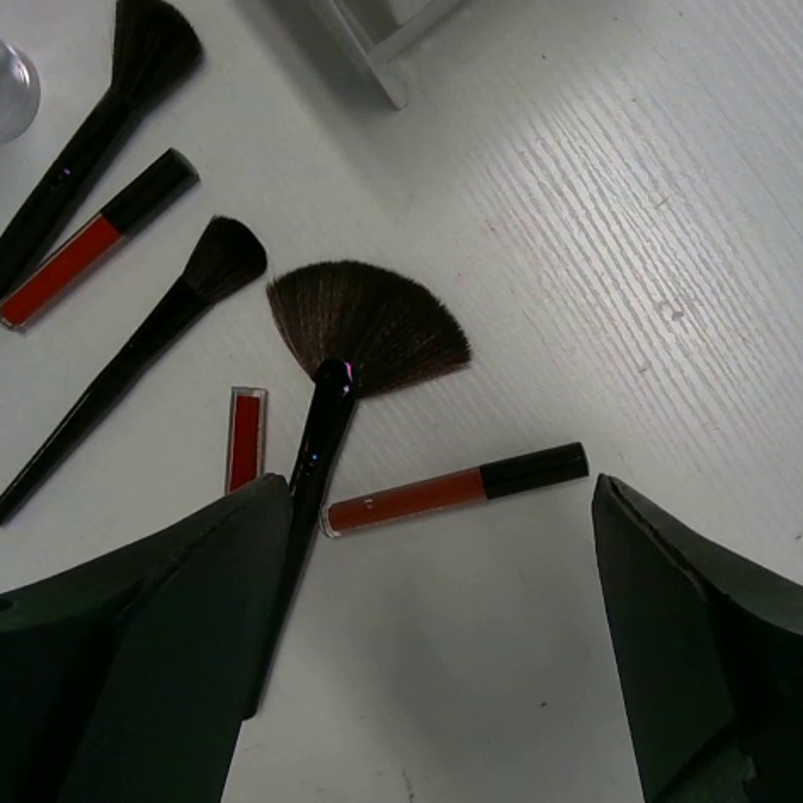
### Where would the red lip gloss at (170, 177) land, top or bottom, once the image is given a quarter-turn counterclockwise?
Bottom.

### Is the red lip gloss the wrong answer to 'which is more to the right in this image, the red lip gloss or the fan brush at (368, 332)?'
Yes.

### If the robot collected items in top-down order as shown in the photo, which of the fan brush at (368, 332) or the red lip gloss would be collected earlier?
The red lip gloss.

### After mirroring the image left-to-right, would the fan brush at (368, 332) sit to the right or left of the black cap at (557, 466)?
Right.

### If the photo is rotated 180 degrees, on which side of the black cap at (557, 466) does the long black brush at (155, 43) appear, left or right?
Right.

